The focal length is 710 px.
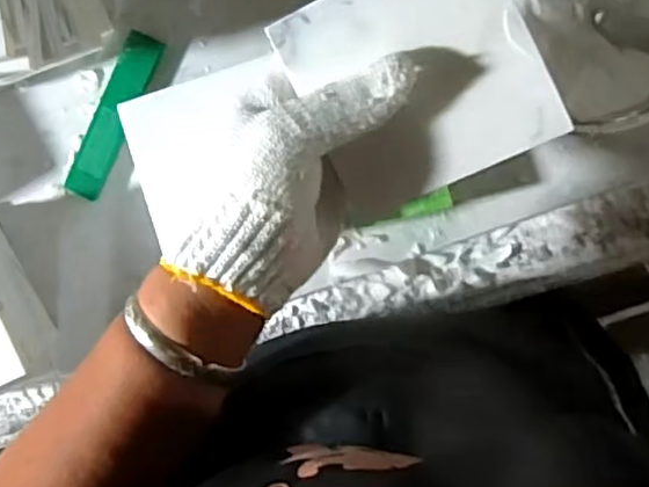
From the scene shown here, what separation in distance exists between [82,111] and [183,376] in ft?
0.720

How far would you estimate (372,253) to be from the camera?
1.521 ft

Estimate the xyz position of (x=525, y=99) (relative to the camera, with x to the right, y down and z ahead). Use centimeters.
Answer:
(8.5, -6.3, 31.6)

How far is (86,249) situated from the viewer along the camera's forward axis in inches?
18.21

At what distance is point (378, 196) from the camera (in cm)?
42.2

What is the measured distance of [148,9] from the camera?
0.438m

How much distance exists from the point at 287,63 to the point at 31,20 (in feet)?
0.450

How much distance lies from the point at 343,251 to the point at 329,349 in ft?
0.299

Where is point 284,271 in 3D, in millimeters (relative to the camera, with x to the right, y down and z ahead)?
(-18, 12, 316)

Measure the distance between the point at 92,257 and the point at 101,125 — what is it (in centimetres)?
8.9

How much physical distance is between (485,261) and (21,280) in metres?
0.304

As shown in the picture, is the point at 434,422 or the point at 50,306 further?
the point at 50,306

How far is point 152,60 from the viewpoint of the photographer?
44.0 cm

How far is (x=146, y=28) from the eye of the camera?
43.8cm

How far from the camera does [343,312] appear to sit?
1.578 ft

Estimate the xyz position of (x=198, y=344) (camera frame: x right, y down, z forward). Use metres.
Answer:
(-0.055, 0.044, 0.312)

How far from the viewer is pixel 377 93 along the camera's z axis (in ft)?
0.985

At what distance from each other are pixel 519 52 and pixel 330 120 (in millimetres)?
85

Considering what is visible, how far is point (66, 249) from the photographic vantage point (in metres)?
0.466

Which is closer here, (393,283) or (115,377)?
(115,377)
